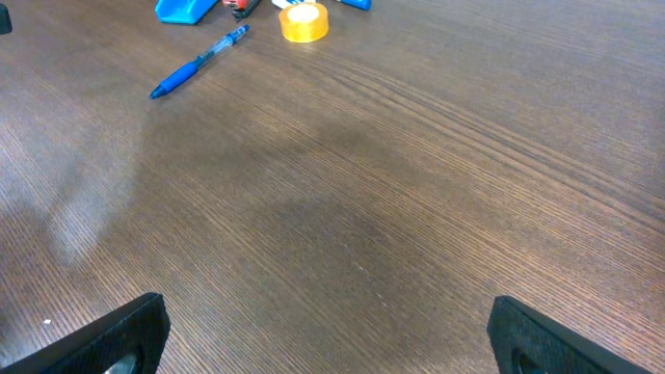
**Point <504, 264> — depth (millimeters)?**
207 mm or so.

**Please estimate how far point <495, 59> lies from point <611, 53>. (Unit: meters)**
Roughly 0.107 m.

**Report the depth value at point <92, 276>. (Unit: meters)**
It's about 0.227 m away.

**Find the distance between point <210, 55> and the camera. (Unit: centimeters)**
Estimated at 36.7 cm.

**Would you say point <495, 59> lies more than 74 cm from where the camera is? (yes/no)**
no

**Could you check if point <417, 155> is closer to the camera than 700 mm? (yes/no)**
yes

